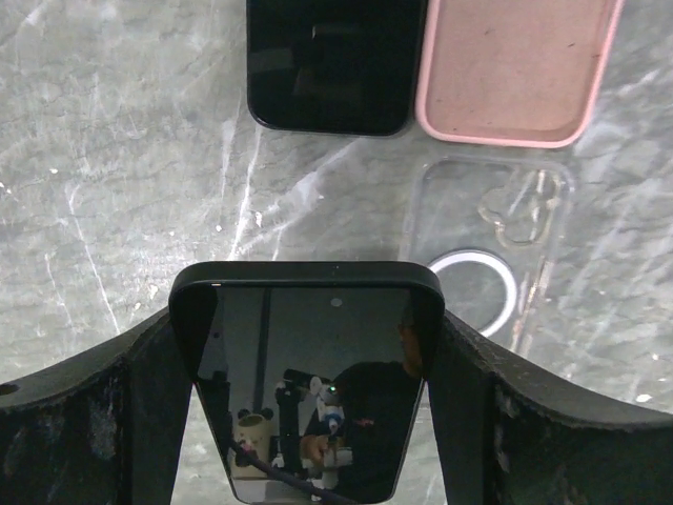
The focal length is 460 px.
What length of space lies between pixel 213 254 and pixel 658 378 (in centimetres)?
26.2

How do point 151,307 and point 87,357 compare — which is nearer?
point 87,357

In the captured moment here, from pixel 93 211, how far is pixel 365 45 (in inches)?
5.77

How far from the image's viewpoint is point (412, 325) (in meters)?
0.124

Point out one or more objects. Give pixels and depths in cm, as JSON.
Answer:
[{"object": "pink rubbery case", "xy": [516, 69], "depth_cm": 19.5}, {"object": "glossy black phone", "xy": [306, 401], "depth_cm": 14.3}]

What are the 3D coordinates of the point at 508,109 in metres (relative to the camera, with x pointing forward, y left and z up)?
(0.201, -0.076, 0.063)

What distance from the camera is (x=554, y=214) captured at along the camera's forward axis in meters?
0.223

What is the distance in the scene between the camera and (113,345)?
101 millimetres

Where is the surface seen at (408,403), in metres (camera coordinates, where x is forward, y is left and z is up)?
(0.143, -0.023, -0.048)

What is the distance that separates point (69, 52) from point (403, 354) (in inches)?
7.22

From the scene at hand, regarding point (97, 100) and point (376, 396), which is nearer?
point (376, 396)

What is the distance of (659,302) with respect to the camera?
24.4 cm

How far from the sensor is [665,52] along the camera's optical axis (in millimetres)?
198

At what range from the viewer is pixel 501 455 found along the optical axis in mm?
81

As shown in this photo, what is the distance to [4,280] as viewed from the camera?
0.226 m

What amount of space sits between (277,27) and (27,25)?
10.3 centimetres

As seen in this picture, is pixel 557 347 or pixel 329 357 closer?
pixel 329 357

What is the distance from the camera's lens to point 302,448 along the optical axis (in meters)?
0.156
